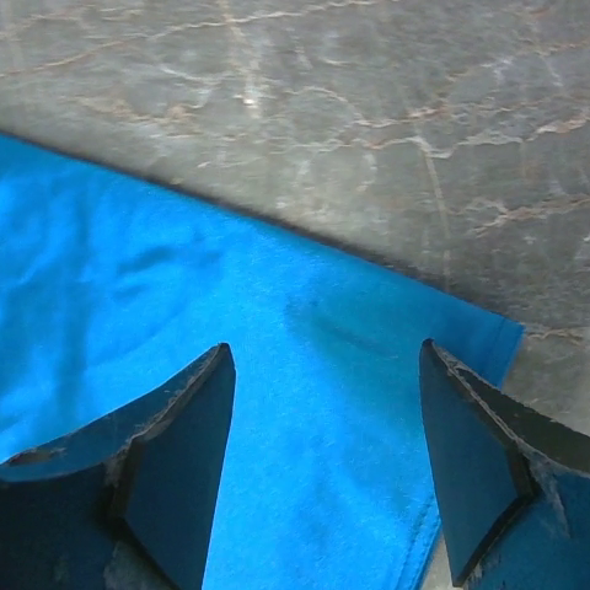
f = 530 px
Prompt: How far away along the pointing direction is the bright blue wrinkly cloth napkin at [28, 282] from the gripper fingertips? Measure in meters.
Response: approx. 0.060 meters

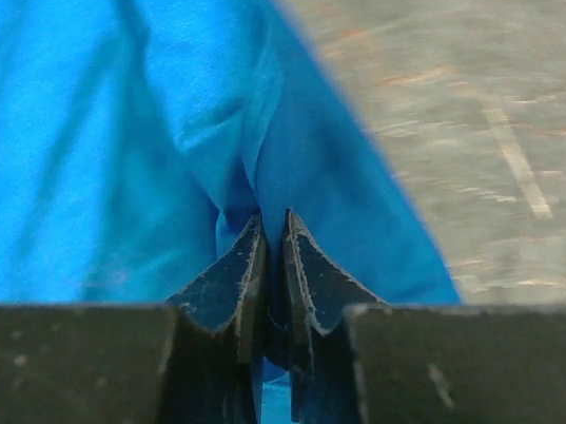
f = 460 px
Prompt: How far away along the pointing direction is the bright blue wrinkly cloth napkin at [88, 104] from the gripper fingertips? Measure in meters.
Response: approx. 0.033 meters

